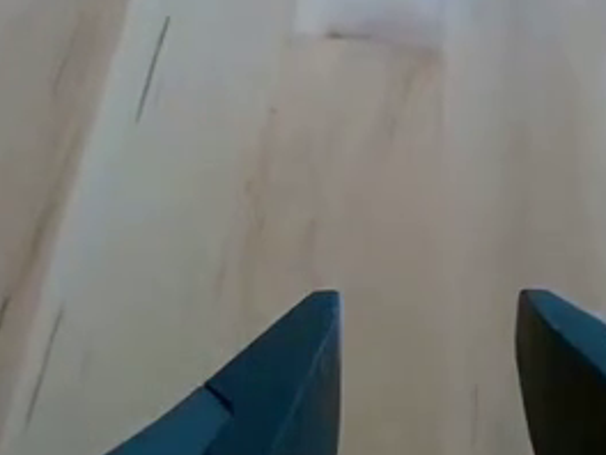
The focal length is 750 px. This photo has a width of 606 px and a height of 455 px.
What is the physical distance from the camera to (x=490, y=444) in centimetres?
15.6

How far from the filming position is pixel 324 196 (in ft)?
0.60

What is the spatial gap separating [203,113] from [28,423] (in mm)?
84

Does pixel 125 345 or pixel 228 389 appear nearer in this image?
pixel 228 389

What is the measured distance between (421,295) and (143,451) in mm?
115

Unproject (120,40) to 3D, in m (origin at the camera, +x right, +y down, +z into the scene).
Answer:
(-0.049, -0.051, 0.208)

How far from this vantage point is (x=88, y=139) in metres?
0.19

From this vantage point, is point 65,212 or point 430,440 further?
point 65,212

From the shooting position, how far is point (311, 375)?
0.08 meters

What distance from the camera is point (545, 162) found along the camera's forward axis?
18.9 cm

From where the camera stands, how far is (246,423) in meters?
0.07

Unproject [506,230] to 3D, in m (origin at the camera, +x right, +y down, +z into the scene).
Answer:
(0.050, 0.001, 0.180)

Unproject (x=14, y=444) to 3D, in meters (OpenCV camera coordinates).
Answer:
(-0.058, 0.044, 0.158)

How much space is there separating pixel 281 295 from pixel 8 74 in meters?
0.10

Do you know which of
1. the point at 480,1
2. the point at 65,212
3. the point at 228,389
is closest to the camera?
the point at 228,389

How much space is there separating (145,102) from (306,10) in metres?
0.05

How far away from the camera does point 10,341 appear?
16.8 centimetres

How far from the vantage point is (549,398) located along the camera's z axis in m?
0.09

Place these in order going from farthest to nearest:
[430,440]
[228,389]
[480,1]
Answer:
[480,1]
[430,440]
[228,389]

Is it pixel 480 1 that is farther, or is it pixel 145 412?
pixel 480 1

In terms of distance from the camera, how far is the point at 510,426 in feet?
0.52
